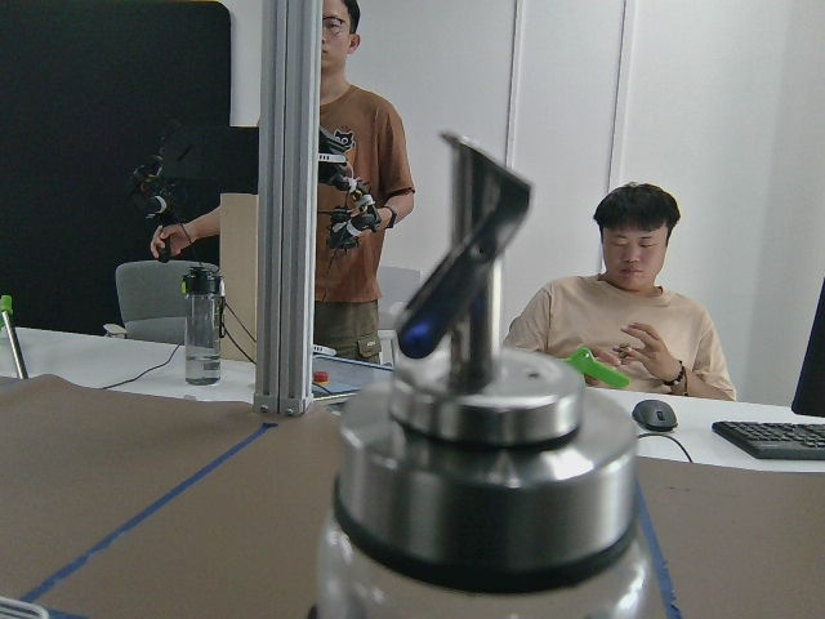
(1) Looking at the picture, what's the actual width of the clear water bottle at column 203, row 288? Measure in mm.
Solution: 65 millimetres.
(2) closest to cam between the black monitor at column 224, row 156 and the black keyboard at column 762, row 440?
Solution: The black keyboard.
